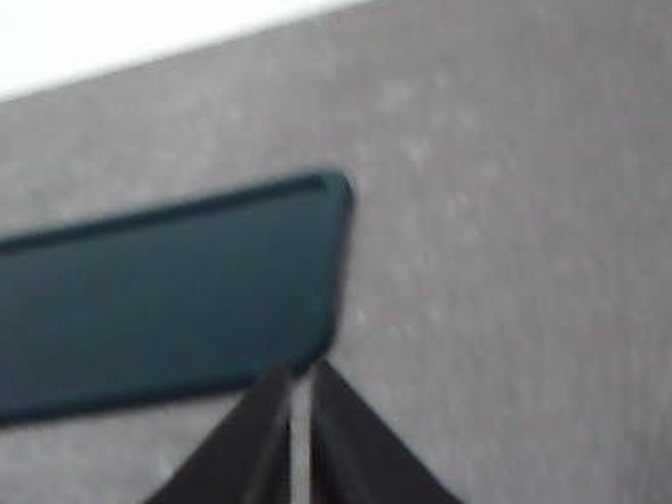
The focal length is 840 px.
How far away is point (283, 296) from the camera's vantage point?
0.41 meters

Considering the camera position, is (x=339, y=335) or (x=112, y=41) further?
(x=112, y=41)

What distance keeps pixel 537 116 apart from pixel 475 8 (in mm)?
179

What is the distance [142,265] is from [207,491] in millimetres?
397

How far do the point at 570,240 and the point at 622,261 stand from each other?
2.7cm

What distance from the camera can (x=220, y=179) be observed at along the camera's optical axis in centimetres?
53.0

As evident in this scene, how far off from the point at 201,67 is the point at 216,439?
63.7 cm

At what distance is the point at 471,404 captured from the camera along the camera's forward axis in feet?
1.07

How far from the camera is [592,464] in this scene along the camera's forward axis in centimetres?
29.2

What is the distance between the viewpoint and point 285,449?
10.8 cm

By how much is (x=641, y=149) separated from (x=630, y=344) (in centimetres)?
13.4

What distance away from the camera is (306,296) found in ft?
1.32

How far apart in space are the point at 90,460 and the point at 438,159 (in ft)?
0.79

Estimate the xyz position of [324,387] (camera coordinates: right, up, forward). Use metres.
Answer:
(-0.002, -0.018, 0.113)

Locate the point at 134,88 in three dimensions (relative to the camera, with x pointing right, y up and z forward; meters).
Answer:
(-0.174, 0.142, 0.711)

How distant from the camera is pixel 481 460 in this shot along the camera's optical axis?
30.7 cm

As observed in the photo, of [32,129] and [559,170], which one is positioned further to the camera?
[32,129]

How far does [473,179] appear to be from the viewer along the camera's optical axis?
445 mm

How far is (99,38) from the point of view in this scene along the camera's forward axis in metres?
0.75

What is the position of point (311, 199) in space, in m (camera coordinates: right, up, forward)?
(-0.014, 0.029, 0.469)

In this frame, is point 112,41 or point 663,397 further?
point 112,41

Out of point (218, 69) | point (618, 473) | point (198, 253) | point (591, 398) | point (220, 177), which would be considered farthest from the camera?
point (218, 69)

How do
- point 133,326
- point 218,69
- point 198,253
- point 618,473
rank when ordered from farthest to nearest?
point 218,69
point 198,253
point 133,326
point 618,473
